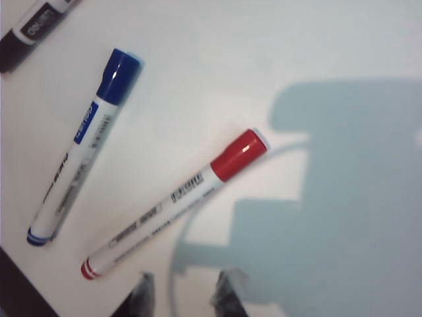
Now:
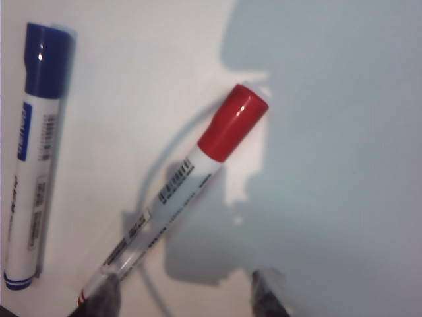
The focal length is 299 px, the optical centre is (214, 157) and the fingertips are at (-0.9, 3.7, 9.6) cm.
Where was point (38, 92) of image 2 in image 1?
[105, 97]
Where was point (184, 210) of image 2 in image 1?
[187, 211]
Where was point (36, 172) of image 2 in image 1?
[83, 155]
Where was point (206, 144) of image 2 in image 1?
[216, 166]
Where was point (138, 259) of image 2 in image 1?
[141, 242]
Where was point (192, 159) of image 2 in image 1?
[203, 174]
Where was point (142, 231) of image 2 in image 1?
[151, 220]
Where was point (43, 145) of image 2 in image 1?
[96, 136]
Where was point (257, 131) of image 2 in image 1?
[254, 166]
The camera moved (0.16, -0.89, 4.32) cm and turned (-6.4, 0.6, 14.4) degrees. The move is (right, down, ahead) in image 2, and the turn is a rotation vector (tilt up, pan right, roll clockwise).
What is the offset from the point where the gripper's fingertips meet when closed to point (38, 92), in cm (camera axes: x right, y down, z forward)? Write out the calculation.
Same point in image 1: (105, 97)
Lens distortion: small
Without the rotation = (105, 97) rotated by (6.4, -0.6, -14.4) degrees = (83, 92)
Shift in x = 83 - 38 = 45 px
Pixels from centre = 83 - 214 = -131 px
Depth = (focal length * move right - pixels from centre * move ahead) / shift = (299 * 0.16 - (-131) * 4.32) / 45 = (47.84 - (-565.92)) / 45 = 613.76 / 45 = 13.6 cm
Right of the camera = (x - centre x) * depth / focal length = (38 - 214) * 13.6 / 299 = -8.0 cm
Down from the camera = (y - centre y) * depth / focal length = (92 - 157) * 13.6 / 299 = -3.0 cm
From the fingertips = (right, down, depth) - fingertips = (-8.0, -3.0, 13.6) - (-0.9, 3.7, 9.6) = (-7.1, -6.7, 4.0) cm
Would the fingertips close on that exact spot? no
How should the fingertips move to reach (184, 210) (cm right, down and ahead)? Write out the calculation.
Same point in image 1: (187, 211)
Lens distortion: small
Without the rotation = (187, 211) rotated by (6.4, -0.6, -14.4) degrees = (194, 183)
Shift in y = 183 - 210 = -27 px
Pixels from centre = 183 - 157 = 26 px
Depth = (focal length * move down - pixels from centre * move ahead) / shift = (299 * (-0.89) - 26 * 4.32) / (-27) = (-266.11 - 112.32) / (-27) = -378.43 / (-27) = 14.0 cm
Right of the camera = (x - centre x) * depth / focal length = (184 - 214) * 14.0 / 299 = -1.4 cm
Down from the camera = (y - centre y) * depth / focal length = (210 - 157) * 14.0 / 299 = 2.5 cm
From the fingertips = (right, down, depth) - fingertips = (-1.4, 2.5, 14.0) - (-0.9, 3.7, 9.6) = (-0.5, -1.2, 4.4) cm
Would the fingertips close on that exact spot? no
